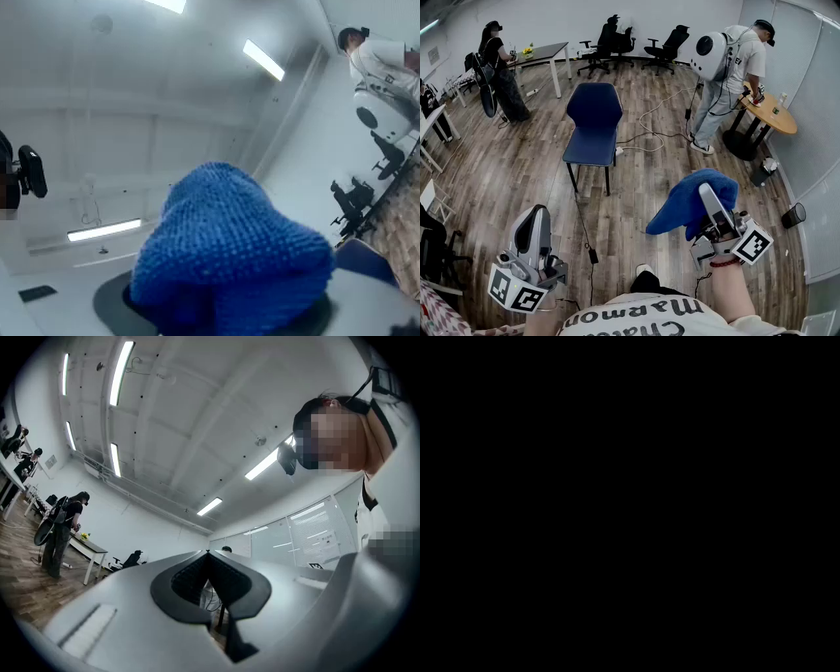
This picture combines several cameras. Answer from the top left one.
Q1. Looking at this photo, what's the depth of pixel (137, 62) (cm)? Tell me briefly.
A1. Along the camera's viewing axis, pixel (137, 62) is 199.2 cm out.

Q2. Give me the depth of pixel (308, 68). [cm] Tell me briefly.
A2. The distance between the lens and pixel (308, 68) is 275.3 cm.

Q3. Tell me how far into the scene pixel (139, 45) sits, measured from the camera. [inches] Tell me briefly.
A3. The depth of pixel (139, 45) is 72.8 in.

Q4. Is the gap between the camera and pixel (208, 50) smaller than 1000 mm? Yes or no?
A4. no

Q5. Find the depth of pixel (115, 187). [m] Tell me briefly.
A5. Along the camera's viewing axis, pixel (115, 187) is 2.888 m out.

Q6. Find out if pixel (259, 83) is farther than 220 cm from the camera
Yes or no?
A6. yes

